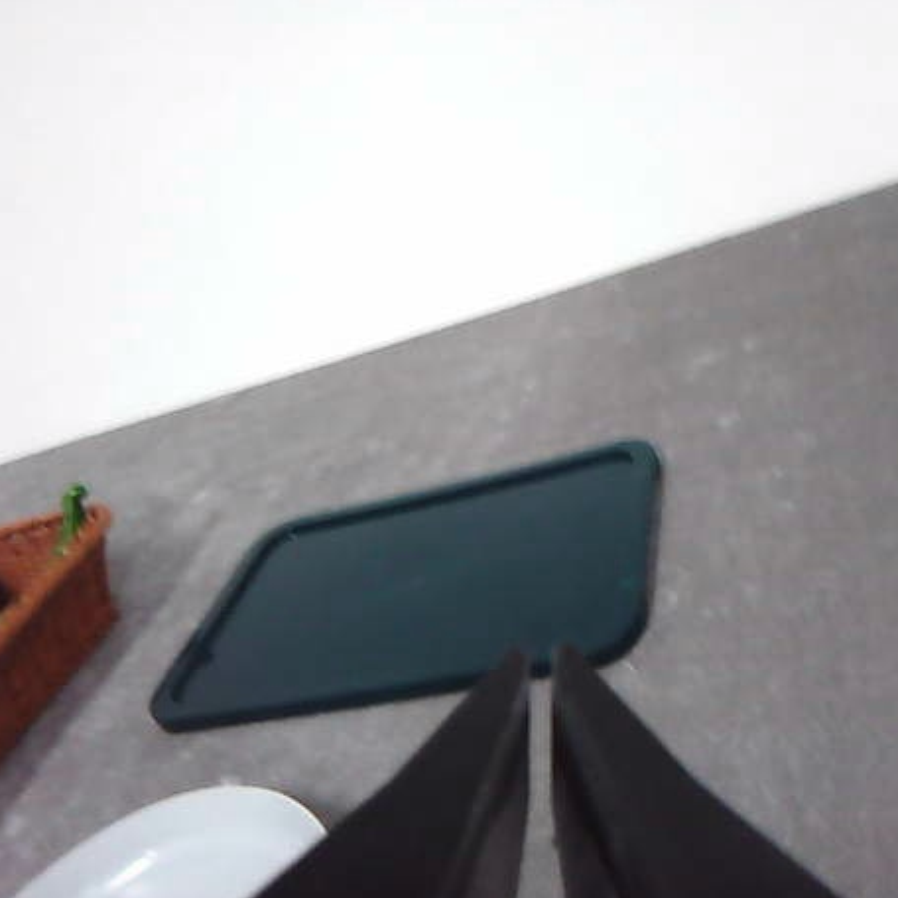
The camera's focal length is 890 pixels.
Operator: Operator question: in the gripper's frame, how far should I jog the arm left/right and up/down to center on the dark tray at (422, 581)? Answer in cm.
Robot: It's 6.0 cm left and 15.5 cm down.
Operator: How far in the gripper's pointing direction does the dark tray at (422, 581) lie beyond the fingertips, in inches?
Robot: 12.1 in or so.
